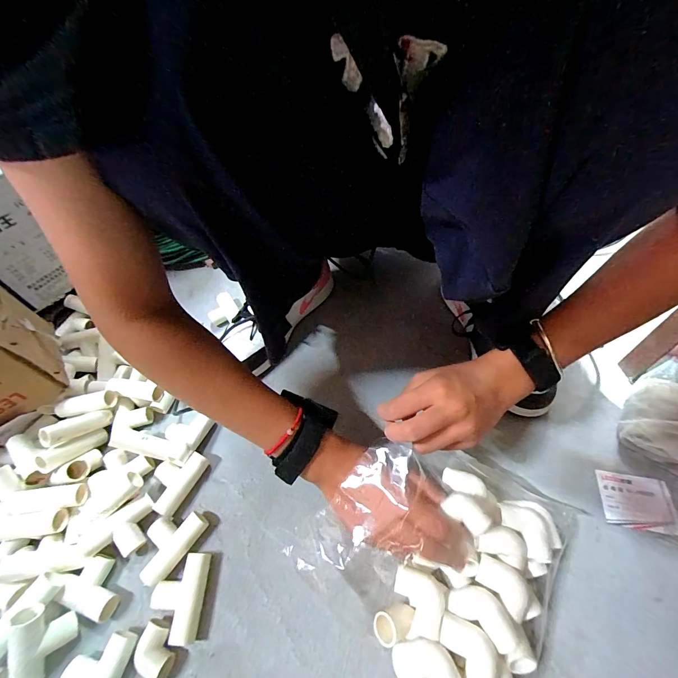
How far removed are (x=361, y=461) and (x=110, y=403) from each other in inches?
14.24

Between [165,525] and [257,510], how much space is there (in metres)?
0.100

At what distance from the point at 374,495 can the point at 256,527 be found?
16.6cm

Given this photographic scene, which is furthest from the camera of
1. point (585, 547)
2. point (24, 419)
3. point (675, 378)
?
point (24, 419)

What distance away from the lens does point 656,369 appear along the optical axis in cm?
39.3

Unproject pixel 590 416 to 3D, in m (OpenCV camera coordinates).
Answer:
(0.318, 0.098, 0.418)

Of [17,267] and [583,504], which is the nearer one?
[583,504]

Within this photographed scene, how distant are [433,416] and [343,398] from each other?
0.211m

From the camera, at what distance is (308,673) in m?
0.303

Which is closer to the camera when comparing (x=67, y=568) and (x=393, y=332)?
(x=67, y=568)

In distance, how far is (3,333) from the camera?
384 mm

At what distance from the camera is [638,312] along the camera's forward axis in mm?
270

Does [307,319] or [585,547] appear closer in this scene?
[585,547]

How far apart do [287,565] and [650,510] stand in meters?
0.393

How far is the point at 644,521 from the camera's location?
1.144 ft

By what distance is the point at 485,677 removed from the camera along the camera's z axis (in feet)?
0.861

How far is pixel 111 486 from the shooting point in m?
0.382

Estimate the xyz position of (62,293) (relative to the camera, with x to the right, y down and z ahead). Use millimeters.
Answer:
(-494, -81, 591)

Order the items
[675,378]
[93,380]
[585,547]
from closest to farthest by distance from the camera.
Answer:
[585,547] → [675,378] → [93,380]

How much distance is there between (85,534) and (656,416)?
0.633 meters

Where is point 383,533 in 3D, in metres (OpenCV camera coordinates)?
(0.038, 0.166, 0.282)

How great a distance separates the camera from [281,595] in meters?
0.338

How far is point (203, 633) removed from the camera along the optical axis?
0.326 m
